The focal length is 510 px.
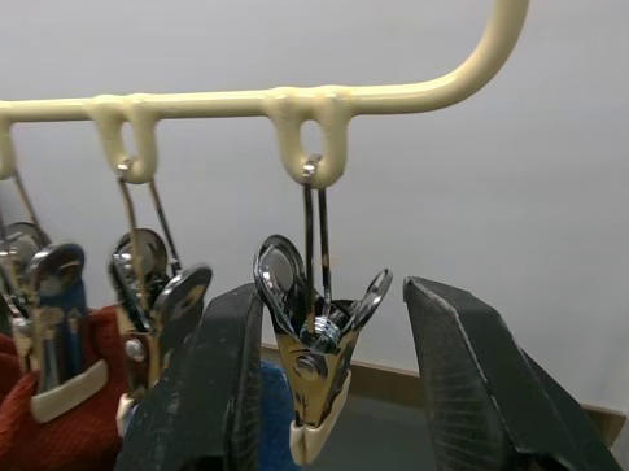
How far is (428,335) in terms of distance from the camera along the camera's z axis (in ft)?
0.302

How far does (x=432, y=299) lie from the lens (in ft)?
0.299

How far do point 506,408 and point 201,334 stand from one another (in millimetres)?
44

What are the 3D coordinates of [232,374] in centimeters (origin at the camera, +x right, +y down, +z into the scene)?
(-1.1, 1.9, 7.0)

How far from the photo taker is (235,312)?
8.4 centimetres

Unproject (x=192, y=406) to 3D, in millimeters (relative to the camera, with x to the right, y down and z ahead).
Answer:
(-16, 22, 65)

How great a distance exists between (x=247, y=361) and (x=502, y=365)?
0.036 m

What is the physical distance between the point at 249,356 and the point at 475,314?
0.118 ft

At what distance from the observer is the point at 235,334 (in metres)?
0.078

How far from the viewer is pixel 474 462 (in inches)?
2.78

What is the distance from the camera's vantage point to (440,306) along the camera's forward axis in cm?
8.8

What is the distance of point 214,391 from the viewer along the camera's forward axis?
67 millimetres

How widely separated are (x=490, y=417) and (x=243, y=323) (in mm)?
38

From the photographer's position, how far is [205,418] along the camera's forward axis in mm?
64
